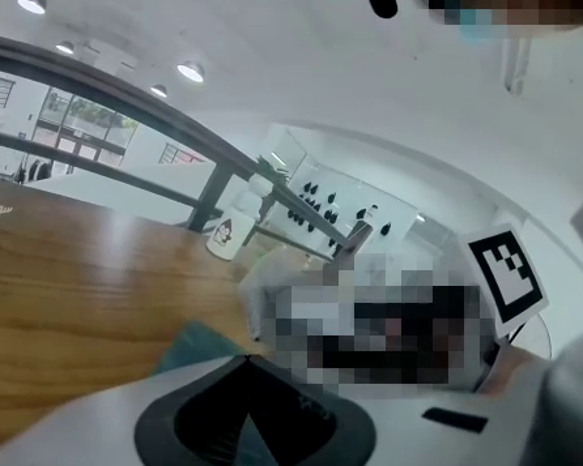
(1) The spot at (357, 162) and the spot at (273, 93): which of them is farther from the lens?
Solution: spot at (357, 162)
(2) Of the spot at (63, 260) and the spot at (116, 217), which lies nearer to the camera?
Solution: spot at (63, 260)
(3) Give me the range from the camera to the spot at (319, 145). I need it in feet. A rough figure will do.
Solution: 14
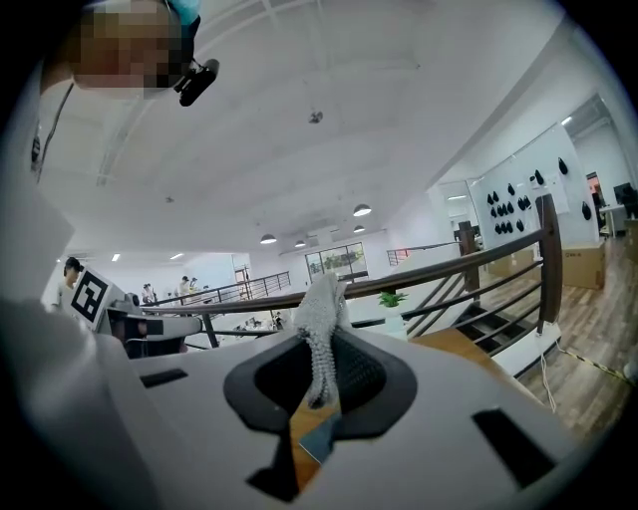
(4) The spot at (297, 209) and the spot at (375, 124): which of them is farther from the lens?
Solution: spot at (297, 209)
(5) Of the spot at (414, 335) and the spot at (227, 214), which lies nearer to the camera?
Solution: spot at (414, 335)
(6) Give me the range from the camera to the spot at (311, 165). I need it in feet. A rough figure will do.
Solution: 11
